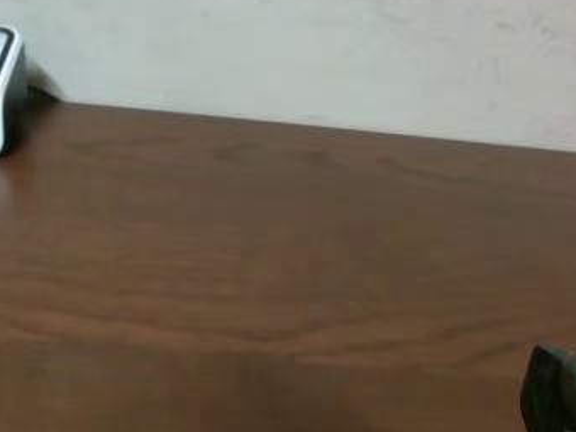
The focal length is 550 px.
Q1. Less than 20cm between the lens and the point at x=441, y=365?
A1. no

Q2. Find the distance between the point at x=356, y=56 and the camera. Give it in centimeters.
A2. 58.5cm

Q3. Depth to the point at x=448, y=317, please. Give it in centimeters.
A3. 37.9cm

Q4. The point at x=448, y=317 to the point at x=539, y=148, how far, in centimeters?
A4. 36.6cm

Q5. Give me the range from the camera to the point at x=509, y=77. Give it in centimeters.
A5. 61.1cm

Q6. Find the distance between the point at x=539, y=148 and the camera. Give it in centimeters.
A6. 66.1cm

